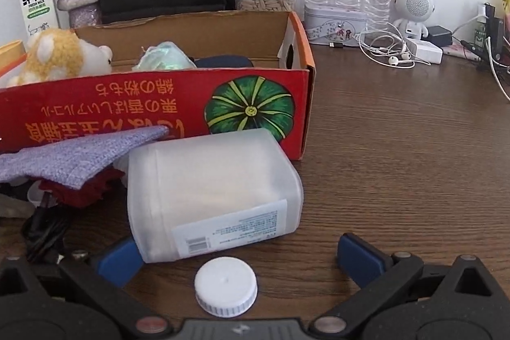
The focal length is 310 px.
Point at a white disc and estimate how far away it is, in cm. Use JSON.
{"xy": [224, 282], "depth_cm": 13.5}
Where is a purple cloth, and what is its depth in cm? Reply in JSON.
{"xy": [68, 162], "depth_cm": 13.3}
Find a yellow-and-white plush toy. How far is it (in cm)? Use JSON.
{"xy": [56, 54], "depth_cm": 23.4}
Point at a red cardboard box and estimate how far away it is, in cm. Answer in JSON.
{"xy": [270, 94], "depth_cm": 18.8}
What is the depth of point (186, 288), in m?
0.143
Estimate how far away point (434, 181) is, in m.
0.199
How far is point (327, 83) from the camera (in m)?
0.340
